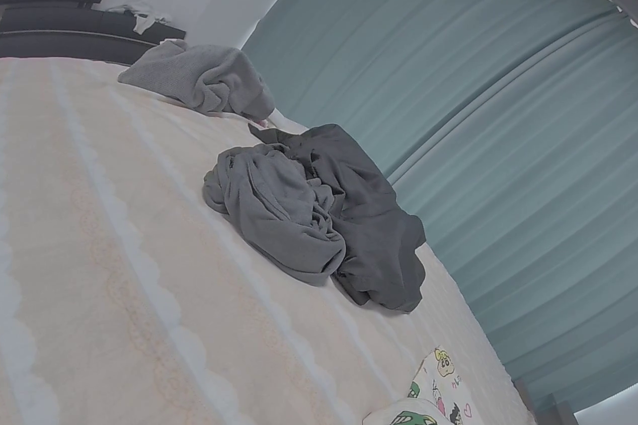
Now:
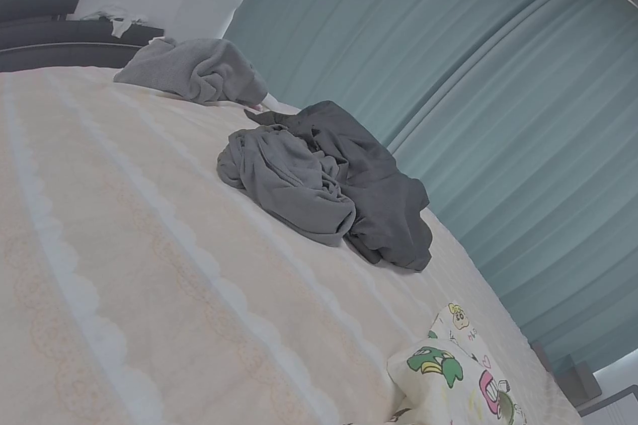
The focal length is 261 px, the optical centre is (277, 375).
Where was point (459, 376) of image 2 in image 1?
out of view
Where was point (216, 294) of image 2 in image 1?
[170, 348]
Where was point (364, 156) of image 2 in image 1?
[362, 187]
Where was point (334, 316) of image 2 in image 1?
[306, 373]
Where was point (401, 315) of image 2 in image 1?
[383, 366]
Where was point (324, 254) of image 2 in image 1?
[306, 296]
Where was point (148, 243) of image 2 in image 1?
[102, 281]
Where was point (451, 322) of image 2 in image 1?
[435, 370]
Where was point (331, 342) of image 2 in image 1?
[299, 405]
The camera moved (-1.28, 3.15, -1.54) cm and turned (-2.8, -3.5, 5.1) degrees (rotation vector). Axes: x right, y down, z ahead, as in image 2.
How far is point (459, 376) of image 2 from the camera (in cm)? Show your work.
In image 1: out of view, so can't triangulate
Depth by eye: about 16.2 cm
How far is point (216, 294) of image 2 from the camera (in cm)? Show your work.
In image 1: (170, 348)
Lens distortion: small
Without the rotation = (170, 348) rotated by (2.8, 3.5, -5.1) degrees = (185, 345)
Shift in y = 345 - 294 = 51 px
Pixels from centre = 345 - 375 = -30 px
Depth = (focal length * move down - pixels from centre * move ahead) / shift = (261 * 3.15 - (-30) * (-1.54)) / 51 = (822.15 - 46.2) / 51 = 775.95 / 51 = 15.2 cm
